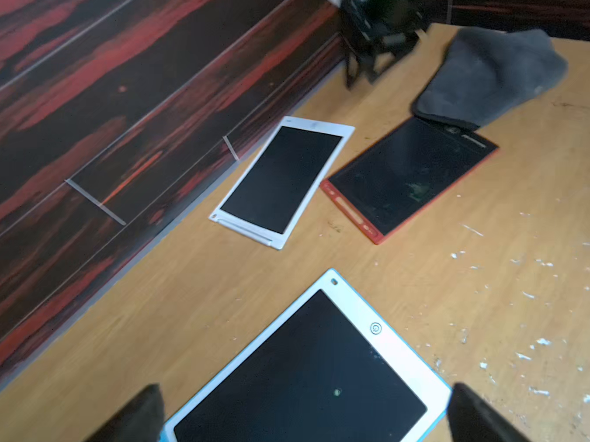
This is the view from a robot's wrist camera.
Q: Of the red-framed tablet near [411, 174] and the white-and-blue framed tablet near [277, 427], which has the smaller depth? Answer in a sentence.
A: Comparing the red-framed tablet near [411, 174] with the white-and-blue framed tablet near [277, 427], the nearer to the camera is the white-and-blue framed tablet.
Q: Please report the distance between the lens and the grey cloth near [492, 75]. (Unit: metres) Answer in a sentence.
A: The distance between the lens and the grey cloth near [492, 75] is 0.445 metres.
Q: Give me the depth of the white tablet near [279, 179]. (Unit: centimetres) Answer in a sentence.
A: In camera coordinates, the white tablet near [279, 179] has a depth of 50.0 centimetres.
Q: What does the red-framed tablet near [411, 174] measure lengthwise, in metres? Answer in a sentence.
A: The longest visible dimension of the red-framed tablet near [411, 174] is 0.216 metres.
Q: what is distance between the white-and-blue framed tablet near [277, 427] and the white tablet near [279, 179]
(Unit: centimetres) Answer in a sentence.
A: The white-and-blue framed tablet near [277, 427] and the white tablet near [279, 179] sit about 33.6 centimetres from each other.
